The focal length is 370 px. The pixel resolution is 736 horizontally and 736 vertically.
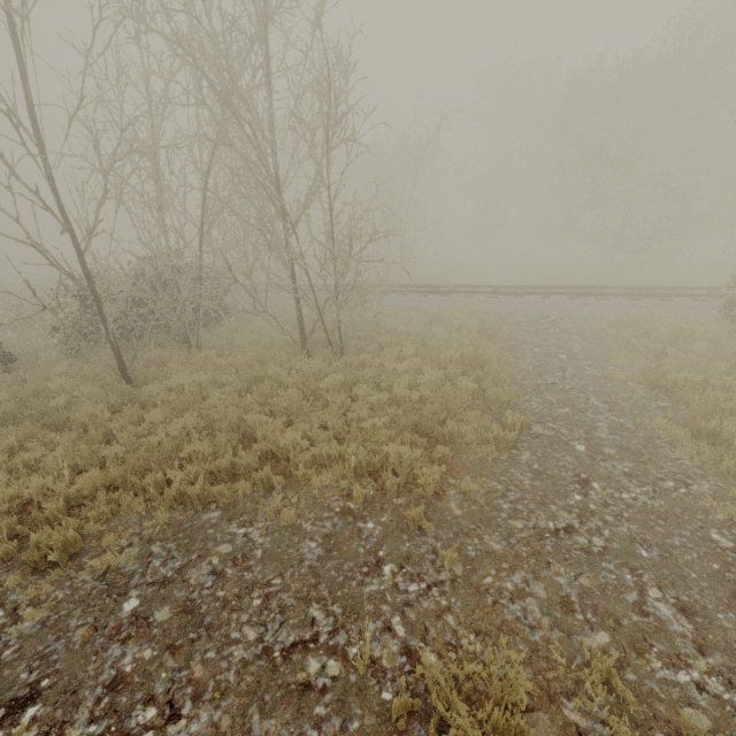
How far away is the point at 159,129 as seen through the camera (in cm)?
980

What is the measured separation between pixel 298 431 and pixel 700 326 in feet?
40.2

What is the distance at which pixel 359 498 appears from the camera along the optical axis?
18.2 ft

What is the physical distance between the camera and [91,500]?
597cm

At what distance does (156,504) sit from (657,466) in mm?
8074

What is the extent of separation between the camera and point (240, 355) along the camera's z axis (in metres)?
11.0

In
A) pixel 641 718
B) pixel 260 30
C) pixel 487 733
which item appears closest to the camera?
pixel 487 733

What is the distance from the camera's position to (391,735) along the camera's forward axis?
303 centimetres

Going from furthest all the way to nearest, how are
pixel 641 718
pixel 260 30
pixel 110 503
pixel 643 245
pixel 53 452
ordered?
pixel 643 245
pixel 260 30
pixel 53 452
pixel 110 503
pixel 641 718

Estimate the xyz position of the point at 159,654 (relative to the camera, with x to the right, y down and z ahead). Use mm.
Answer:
(-2107, 2896, 3715)

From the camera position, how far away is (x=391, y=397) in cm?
840

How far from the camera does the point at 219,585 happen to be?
440cm

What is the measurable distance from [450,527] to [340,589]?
1.68 metres

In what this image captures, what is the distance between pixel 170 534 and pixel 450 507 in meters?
4.01

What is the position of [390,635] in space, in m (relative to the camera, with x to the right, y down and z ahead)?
(0.23, 2.74, 3.77)

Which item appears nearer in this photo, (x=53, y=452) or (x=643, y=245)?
(x=53, y=452)

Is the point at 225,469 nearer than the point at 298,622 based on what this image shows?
No

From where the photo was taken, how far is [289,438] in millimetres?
6434

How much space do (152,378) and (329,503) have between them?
7.18 meters

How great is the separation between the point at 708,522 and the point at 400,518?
408 cm

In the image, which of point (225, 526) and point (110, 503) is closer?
point (225, 526)

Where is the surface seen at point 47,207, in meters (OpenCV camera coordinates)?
(-7.11, -3.56, 8.17)

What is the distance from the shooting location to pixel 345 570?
14.8 ft
